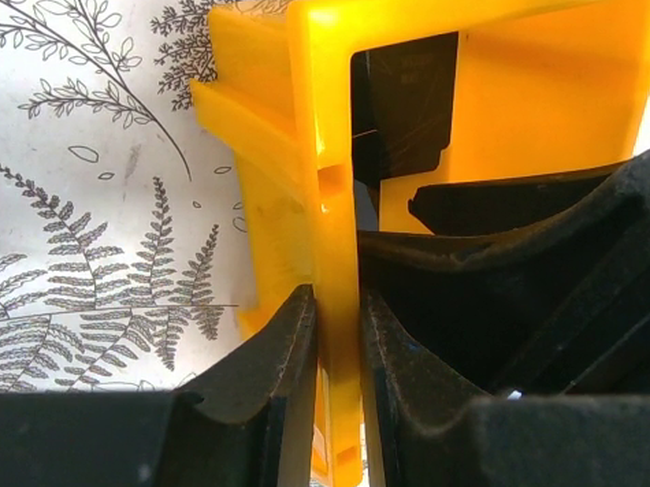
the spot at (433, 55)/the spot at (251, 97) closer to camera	the spot at (251, 97)
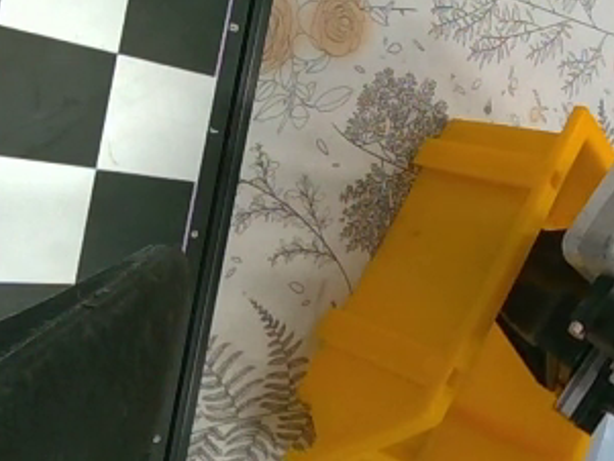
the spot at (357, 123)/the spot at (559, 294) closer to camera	the spot at (559, 294)
